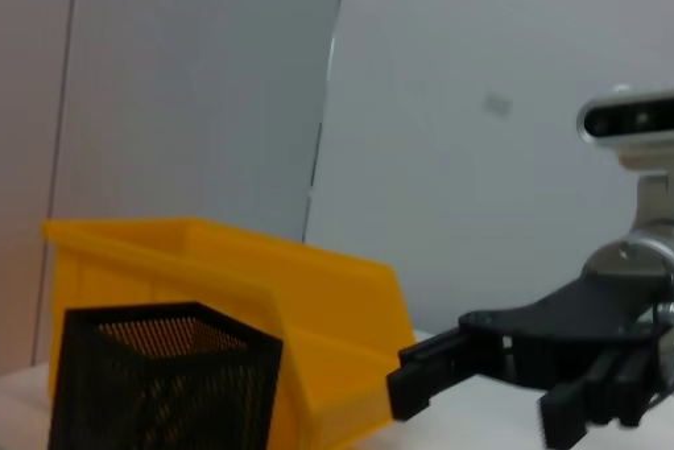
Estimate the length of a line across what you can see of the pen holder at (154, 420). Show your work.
Real size ≈ 9.5 cm
Opposite edges: (52, 415), (267, 441)
Size in pixels = sqrt((267 - 52)^2 + (441 - 415)^2) = 217 px
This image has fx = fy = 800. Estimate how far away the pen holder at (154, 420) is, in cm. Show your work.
Distance from the camera = focal length * real size / size in pixels = 800 * 9.5 / 217 = 35.0 cm
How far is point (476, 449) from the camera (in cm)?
56.0
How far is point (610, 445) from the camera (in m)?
0.608
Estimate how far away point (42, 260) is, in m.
0.584
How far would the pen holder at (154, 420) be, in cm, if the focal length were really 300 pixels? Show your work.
Distance from the camera = focal length * real size / size in pixels = 300 * 9.5 / 217 = 13.1 cm
